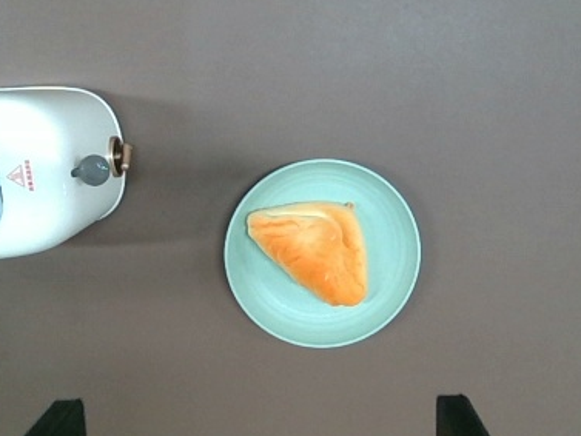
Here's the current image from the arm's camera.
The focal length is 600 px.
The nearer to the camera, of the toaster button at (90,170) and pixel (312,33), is the toaster button at (90,170).
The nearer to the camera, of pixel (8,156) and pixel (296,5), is pixel (8,156).
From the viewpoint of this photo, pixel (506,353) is 65.7 cm away.
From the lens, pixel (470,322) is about 64.9 cm away.
